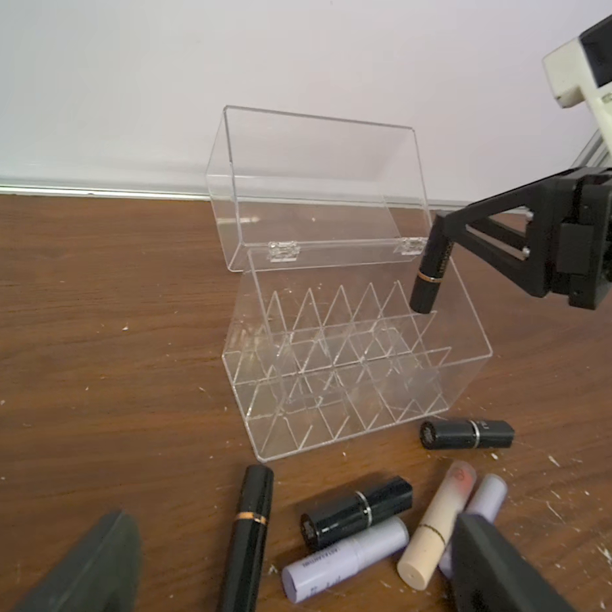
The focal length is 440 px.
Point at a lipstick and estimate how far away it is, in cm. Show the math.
Pixel: (347, 516)
Edge pixels: (302, 534), (412, 490)
Size in the image = √((412 - 302)² + (534 - 490)²) = 118 px
Physical size ≈ 7.8 cm
Distance from the camera = focal length · physical size / size in the image = 440 · 7.8 / 118 = 29.1 cm
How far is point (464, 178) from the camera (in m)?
0.681
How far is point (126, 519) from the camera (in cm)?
8.9
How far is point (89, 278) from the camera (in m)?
0.373
